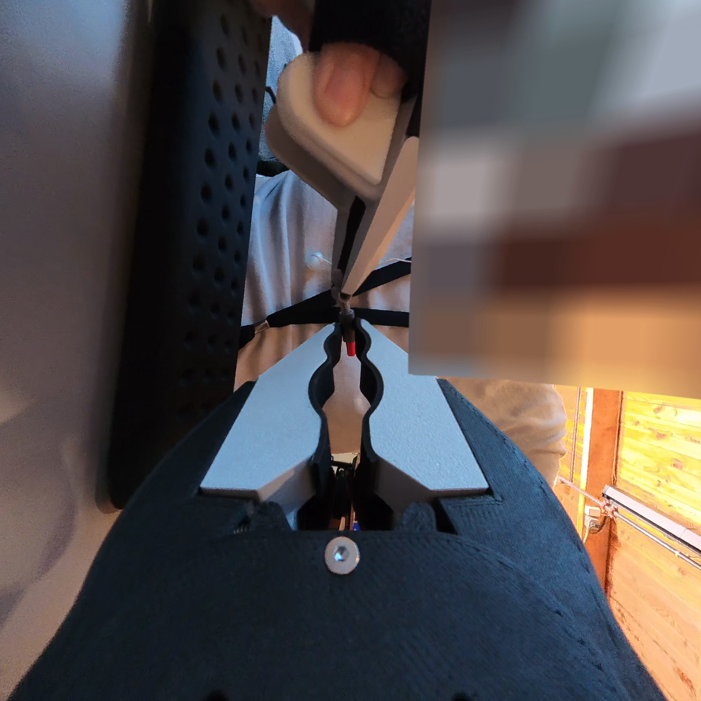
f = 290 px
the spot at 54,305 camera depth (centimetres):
12.0
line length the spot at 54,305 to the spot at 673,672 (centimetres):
425.7
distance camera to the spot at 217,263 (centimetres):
19.5
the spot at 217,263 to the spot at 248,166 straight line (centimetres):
8.9
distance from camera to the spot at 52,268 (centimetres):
11.7
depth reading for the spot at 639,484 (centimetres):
280.4
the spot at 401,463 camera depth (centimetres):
6.9
